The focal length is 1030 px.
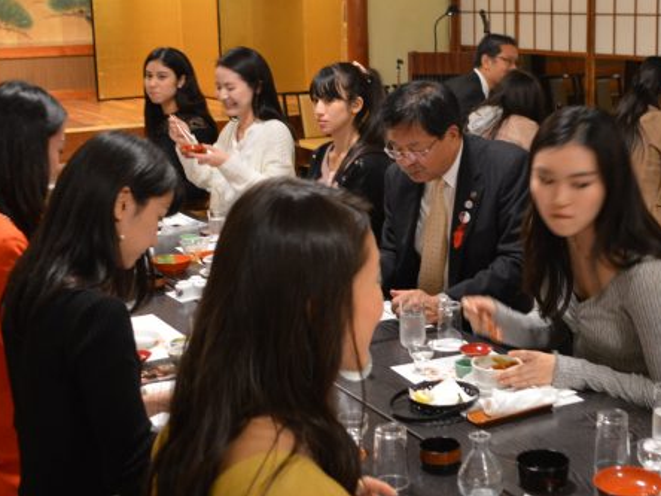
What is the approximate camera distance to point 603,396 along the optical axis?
2185 mm

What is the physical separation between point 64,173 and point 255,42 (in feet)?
24.4

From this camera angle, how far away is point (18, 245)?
89.6 inches

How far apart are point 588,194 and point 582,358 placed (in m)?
0.44

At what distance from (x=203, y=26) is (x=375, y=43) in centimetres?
203

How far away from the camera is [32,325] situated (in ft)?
6.13

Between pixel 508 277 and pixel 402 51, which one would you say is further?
pixel 402 51

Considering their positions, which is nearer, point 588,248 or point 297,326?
point 297,326

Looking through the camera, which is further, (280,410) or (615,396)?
(615,396)

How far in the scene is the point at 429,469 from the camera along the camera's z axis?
6.23 feet

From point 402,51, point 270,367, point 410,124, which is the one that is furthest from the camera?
point 402,51

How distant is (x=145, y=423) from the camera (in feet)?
6.19

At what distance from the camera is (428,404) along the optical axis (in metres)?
2.16

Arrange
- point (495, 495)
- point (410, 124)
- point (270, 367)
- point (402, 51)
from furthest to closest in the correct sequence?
point (402, 51) → point (410, 124) → point (495, 495) → point (270, 367)

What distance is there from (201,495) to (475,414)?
3.27ft

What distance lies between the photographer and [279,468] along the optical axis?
3.87 ft

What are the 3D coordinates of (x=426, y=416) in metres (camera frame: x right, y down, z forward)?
(0.20, 0.34, 2.13)

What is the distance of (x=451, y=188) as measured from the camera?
3144mm

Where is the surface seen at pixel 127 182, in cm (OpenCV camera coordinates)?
(-37, -12, 193)

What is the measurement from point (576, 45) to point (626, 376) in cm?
587

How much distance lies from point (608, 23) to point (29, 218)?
5730mm

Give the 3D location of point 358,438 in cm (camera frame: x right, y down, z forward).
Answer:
(6, 36, 199)

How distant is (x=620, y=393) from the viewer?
7.13 ft
